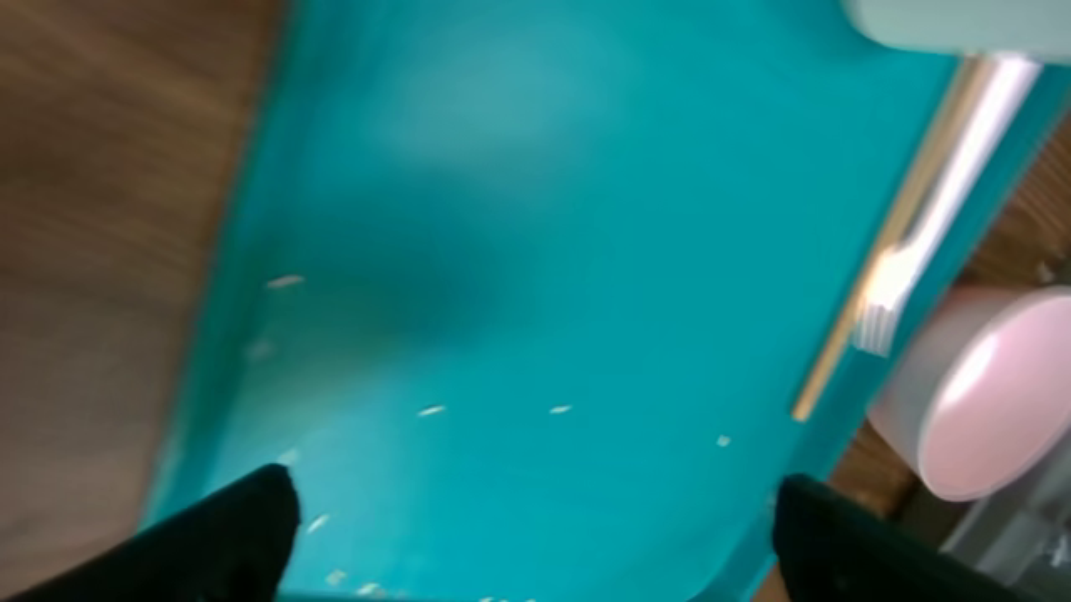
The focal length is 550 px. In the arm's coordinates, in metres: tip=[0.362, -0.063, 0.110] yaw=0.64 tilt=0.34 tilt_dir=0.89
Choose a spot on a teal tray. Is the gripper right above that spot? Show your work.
Teal tray: at (566, 189)
Where the gripper would land: (430, 284)
Gap right in the picture: about 0.052 m
Gap up in the picture: about 0.033 m
Picture right, in the arm's axes = (cos(yaw), sin(yaw)) = (cos(0.64), sin(0.64)) = (0.802, 0.597)
Picture up, in the arm's axes = (-sin(yaw), cos(yaw)) = (-0.597, 0.802)
Move = gap right * picture right + gap up * picture up = 0.052 * (0.802, 0.597) + 0.033 * (-0.597, 0.802) = (0.022, 0.058) m
New position = tip + move = (0.362, -0.063) + (0.022, 0.058) = (0.384, -0.005) m
Length of the move = sqrt(0.022^2 + 0.058^2) = 0.062 m
Lined up (within 0.02 m)? 0.062 >= 0.02, so no
